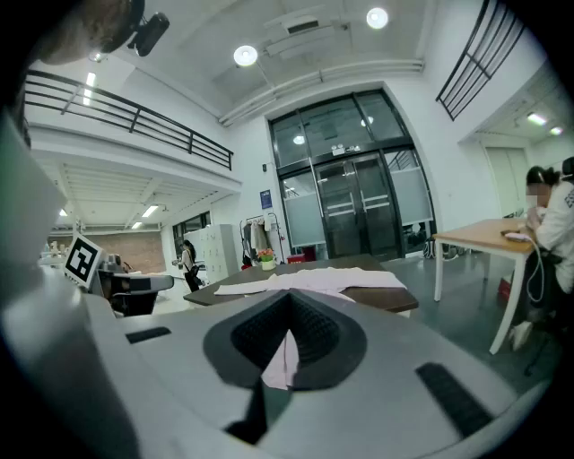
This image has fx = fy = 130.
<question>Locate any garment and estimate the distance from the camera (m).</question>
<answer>x=314, y=281, 0.7 meters</answer>
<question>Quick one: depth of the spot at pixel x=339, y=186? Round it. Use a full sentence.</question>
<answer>The distance between the lens and the spot at pixel x=339, y=186 is 2.9 meters.</answer>
